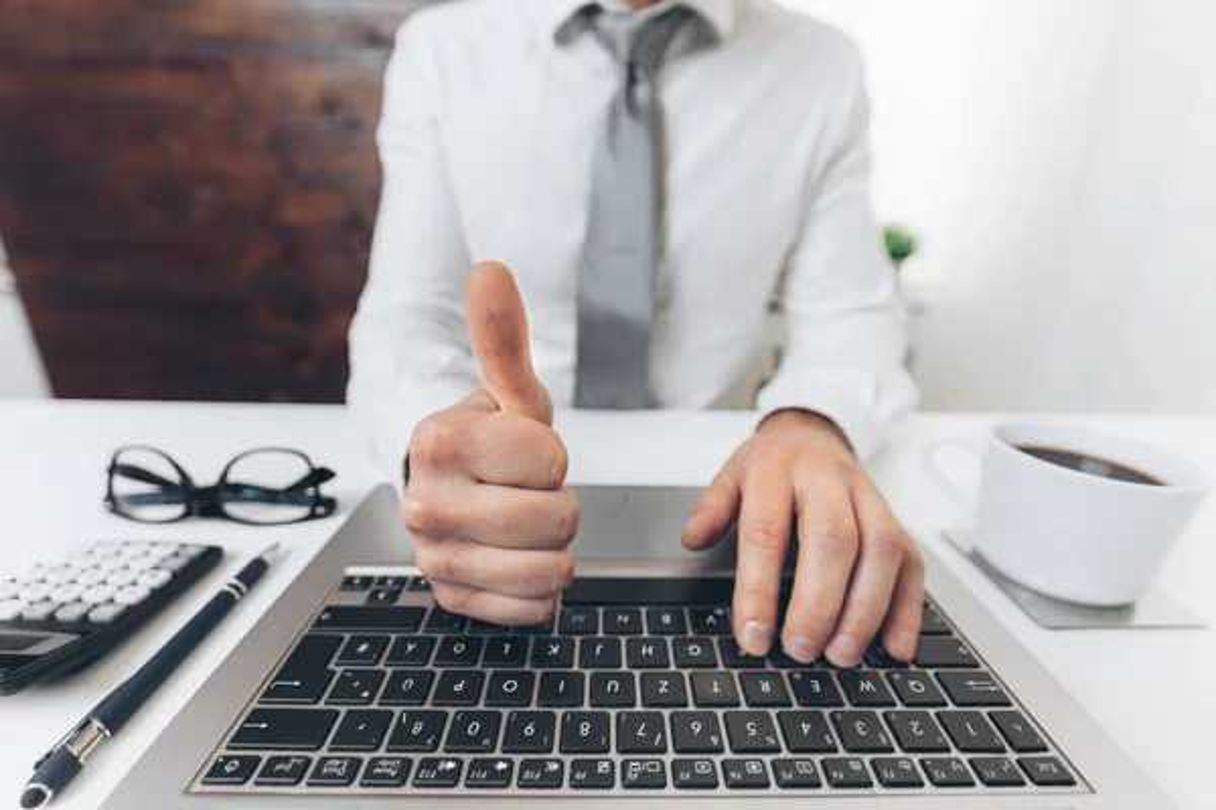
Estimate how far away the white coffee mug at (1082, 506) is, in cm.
34.2
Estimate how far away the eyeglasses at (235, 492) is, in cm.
43.0
